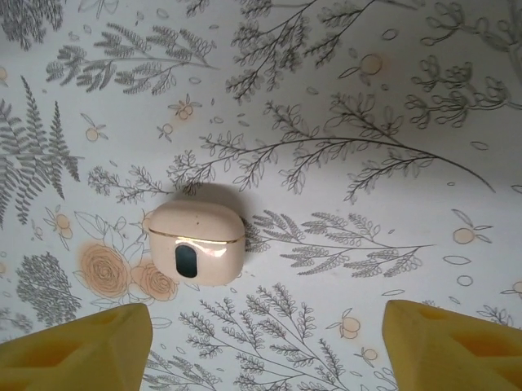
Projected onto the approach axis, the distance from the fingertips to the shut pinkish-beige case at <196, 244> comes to 6.6 cm.
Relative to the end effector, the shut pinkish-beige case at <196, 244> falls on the left.
